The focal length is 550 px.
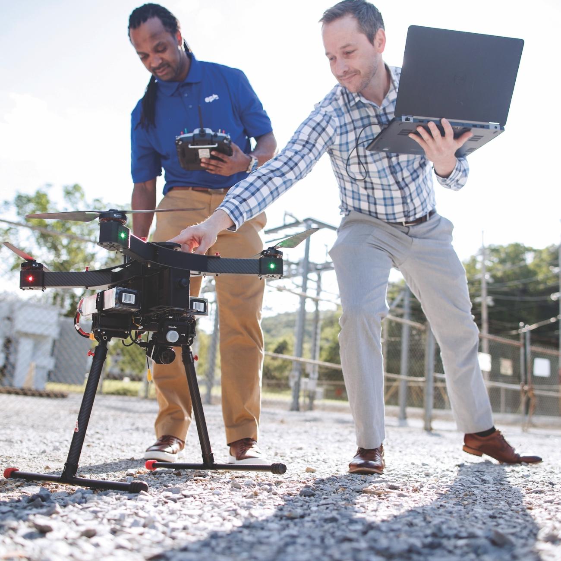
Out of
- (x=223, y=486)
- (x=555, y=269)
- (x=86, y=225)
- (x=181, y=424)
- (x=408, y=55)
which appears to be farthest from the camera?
(x=555, y=269)

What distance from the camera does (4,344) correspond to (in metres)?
11.1

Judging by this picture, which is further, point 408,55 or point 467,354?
point 467,354

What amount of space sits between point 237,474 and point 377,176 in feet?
4.85

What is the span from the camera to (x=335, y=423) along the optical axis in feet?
22.4

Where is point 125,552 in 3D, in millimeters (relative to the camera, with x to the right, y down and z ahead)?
(-300, 527, 1064)

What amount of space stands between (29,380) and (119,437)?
9.03 m

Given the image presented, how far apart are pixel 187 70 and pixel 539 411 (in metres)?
25.9

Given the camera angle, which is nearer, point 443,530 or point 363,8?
point 443,530

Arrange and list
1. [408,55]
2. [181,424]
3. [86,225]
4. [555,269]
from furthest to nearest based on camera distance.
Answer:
[555,269] → [86,225] → [181,424] → [408,55]

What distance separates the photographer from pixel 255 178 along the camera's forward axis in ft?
7.24

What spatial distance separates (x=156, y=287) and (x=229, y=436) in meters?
1.04

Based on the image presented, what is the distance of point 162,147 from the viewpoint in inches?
116

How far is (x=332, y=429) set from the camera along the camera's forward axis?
570cm

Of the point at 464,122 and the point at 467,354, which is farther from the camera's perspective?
the point at 467,354

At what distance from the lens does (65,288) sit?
180cm

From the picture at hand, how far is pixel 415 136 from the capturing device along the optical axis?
91.0 inches

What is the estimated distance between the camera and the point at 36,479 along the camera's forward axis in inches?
65.7

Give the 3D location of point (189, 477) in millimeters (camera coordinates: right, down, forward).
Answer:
(-334, 721, 2012)

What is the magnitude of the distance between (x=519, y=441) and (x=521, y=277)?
34.6m

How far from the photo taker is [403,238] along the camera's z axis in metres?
2.62

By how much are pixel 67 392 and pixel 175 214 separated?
8576 mm

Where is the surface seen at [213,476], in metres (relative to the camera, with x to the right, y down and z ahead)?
(-0.25, 0.73, 2.06)
